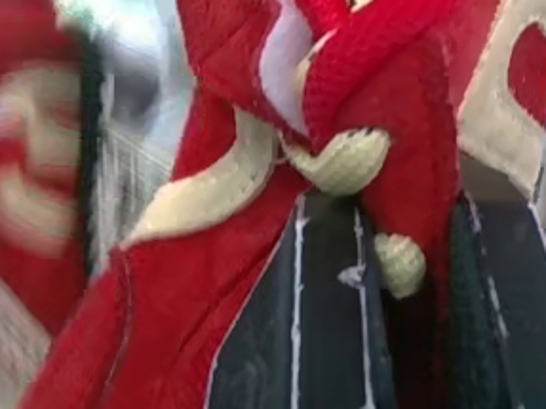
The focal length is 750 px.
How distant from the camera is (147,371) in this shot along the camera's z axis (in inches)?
4.00

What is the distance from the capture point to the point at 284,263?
0.239ft

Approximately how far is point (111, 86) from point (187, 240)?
0.618ft

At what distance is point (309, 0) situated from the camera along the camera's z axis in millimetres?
87

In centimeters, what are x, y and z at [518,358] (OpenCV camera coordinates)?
(2.1, 1.3, 6.3)

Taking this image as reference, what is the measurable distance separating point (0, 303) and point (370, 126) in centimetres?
24.9

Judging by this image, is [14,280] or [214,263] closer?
[214,263]

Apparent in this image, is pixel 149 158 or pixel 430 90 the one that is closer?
pixel 430 90

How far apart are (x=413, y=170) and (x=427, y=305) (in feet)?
0.047

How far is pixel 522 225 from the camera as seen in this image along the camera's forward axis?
7.6cm

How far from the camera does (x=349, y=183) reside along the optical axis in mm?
83

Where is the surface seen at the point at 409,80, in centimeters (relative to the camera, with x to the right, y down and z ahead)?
(1.5, -1.3, 7.8)

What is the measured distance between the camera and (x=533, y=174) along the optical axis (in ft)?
0.380

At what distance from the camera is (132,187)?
0.291m

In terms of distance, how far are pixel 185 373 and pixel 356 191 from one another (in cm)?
3.4

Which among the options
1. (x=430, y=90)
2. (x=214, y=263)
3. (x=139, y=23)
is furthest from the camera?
(x=139, y=23)

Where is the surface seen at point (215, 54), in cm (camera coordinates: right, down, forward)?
(-0.8, -2.1, 10.2)

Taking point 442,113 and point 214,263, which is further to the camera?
point 214,263

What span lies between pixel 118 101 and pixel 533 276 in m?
0.241

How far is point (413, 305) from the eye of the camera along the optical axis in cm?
8.0

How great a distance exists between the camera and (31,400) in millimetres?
111

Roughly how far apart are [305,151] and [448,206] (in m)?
0.019

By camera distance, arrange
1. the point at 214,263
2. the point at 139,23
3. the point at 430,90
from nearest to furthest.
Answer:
the point at 430,90 < the point at 214,263 < the point at 139,23
